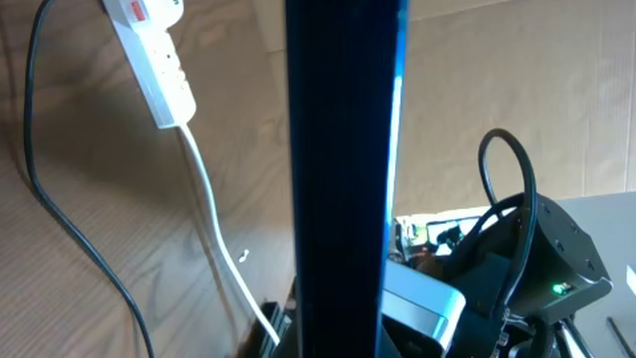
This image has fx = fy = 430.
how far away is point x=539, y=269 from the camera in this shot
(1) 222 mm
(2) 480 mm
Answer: (1)
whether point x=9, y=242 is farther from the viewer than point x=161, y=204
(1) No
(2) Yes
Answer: (1)
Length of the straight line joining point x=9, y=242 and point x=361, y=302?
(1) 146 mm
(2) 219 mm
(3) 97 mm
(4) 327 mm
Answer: (4)
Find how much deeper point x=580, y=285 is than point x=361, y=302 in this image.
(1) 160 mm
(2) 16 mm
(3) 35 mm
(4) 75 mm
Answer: (1)
